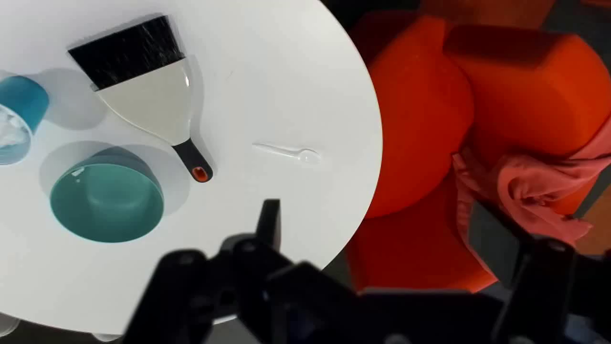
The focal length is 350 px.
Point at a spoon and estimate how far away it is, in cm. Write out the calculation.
Location: (306, 155)
Edges: (256, 147), (321, 158)
Size in the image = √((321 - 256)² + (158 - 147)²) = 66 px
Actual size ≈ 13.5 cm
Depth = focal length · actual size / size in the image = 350 · 13.5 / 66 = 71.6 cm
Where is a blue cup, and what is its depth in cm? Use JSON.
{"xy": [24, 97], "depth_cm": 47.8}
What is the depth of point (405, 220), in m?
1.303
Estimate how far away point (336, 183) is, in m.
0.775
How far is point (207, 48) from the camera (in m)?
0.551
